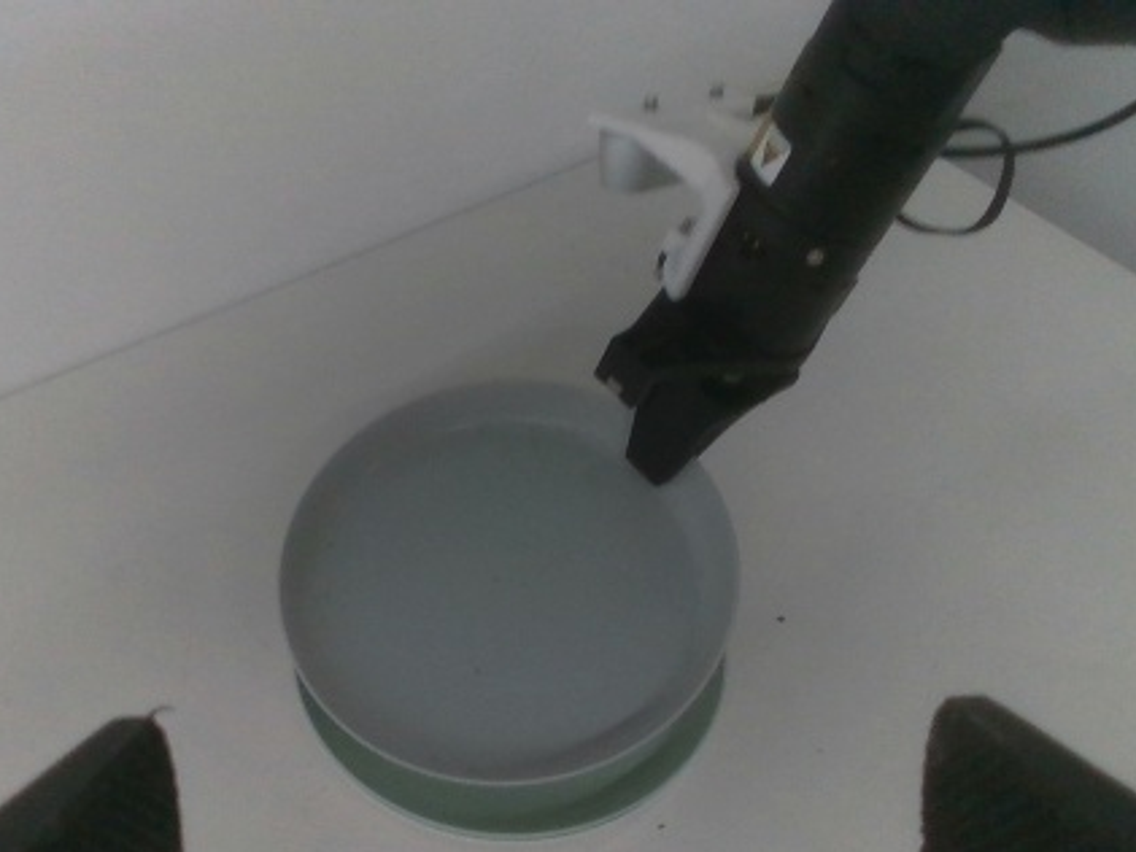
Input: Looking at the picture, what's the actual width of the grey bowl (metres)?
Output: around 0.184 m
